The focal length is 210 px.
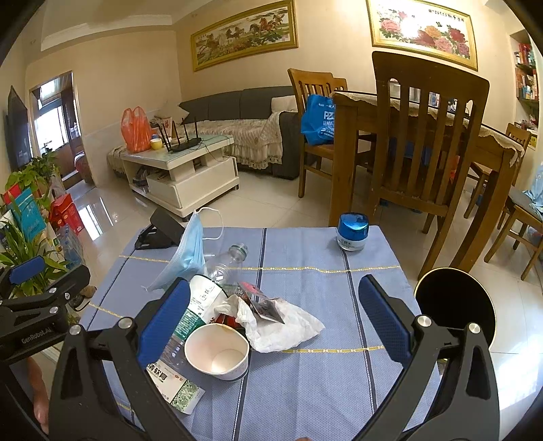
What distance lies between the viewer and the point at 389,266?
35.4 cm

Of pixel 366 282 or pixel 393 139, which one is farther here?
pixel 393 139

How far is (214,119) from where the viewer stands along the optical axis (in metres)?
2.592

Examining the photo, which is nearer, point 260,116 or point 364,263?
point 364,263

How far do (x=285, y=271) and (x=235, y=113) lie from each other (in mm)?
2530

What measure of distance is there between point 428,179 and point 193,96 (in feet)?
11.623

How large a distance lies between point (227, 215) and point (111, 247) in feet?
2.979

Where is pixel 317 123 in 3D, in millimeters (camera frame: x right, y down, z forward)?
(267, -593, 1183)

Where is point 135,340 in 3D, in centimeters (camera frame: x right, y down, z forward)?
(-5.3, 4.7, 5.7)

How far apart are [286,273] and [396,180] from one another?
594mm

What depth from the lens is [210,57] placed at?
2335 mm

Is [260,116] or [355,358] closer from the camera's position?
[355,358]

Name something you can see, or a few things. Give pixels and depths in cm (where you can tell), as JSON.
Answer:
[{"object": "blue-capped jar", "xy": [352, 232], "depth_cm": 37.7}, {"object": "crumpled white tissue", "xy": [282, 322], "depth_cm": 24.9}, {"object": "dark round bin", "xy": [455, 305]}, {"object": "paper cup", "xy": [217, 351], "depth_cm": 22.2}]

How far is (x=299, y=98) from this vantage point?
1.141 meters

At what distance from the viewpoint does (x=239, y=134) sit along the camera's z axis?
1769 millimetres

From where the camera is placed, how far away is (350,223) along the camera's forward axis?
15.06 inches

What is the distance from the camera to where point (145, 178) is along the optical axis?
1.578m

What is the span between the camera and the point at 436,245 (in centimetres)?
68.8
